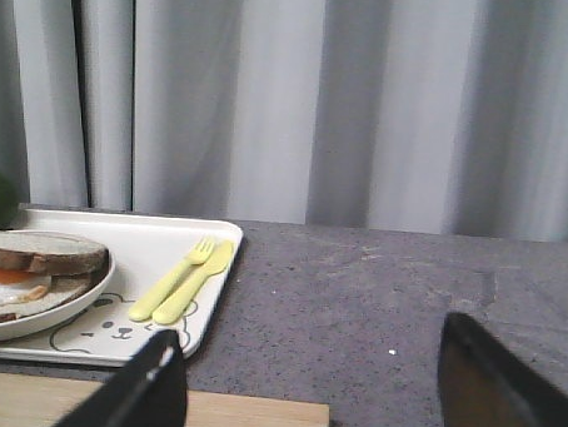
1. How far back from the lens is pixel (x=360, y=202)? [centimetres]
75.3
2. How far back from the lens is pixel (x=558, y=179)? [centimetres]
70.5
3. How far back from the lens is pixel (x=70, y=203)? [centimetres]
78.4
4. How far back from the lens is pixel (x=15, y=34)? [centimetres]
74.4
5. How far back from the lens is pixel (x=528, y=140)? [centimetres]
70.7
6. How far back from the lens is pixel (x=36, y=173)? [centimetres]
79.2
